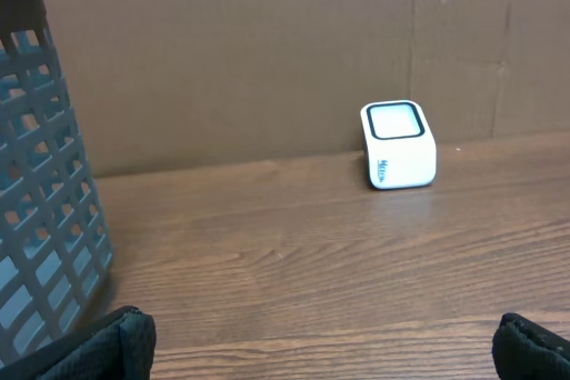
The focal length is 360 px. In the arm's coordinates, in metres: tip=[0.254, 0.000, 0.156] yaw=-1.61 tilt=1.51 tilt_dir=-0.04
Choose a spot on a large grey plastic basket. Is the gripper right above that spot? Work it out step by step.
Large grey plastic basket: pixel (19, 200)
Going straight down, the gripper lands: below the image
Gap right in the image ~ -0.191 m
Gap up in the image ~ 0.129 m
Image right, in the arm's axes = (cos(yaw), sin(yaw)) = (cos(-1.61), sin(-1.61)) = (-0.039, -0.999)
Image up, in the arm's axes = (-sin(yaw), cos(yaw)) = (0.999, -0.039)
Move = gap right * image right + gap up * image up = -0.191 * (-0.039, -0.999) + 0.129 * (0.999, -0.039) = (0.136, 0.186) m
New position = tip + move = (0.254, 0.000) + (0.136, 0.186) = (0.390, 0.186) m
Length of the move = sqrt(0.136**2 + 0.186**2) = 0.230 m
Lined up (within 0.02 m)? 0.230 >= 0.02, so no
